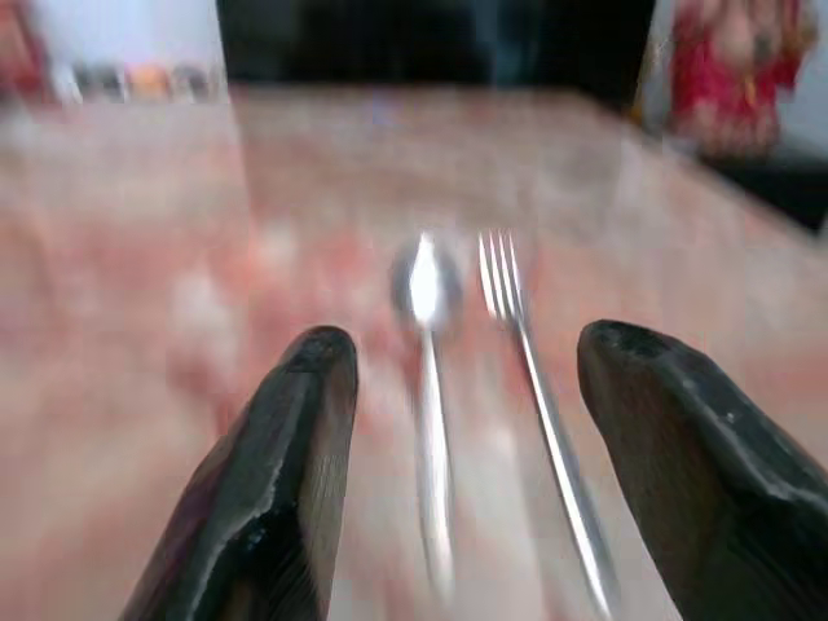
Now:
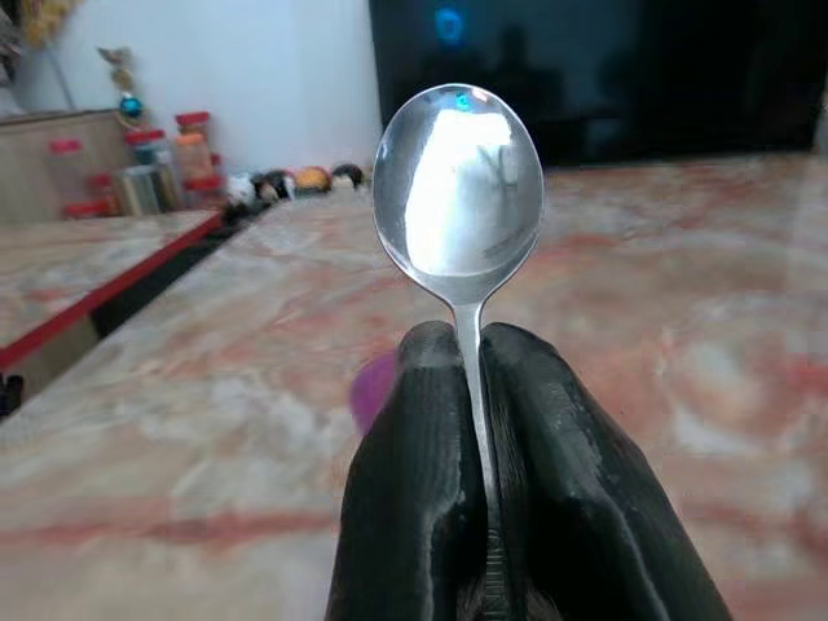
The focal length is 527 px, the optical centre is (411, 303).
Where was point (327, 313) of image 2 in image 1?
out of view
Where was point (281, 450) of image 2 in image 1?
out of view
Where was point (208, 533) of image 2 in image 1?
out of view
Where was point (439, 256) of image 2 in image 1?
out of view
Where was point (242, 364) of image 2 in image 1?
out of view
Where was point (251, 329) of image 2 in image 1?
out of view
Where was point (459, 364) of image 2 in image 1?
on the gripper
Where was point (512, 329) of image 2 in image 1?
on the gripper
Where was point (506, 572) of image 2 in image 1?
out of view
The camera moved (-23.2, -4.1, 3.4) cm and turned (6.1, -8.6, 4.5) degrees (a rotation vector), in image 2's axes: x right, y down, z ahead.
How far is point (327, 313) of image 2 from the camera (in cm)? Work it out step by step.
Same point in image 1: out of view, so can't triangulate
Depth by eye ≈ 48.2 cm
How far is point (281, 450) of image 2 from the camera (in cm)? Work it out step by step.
Same point in image 1: out of view, so can't triangulate
Depth by eye ≈ 31.2 cm
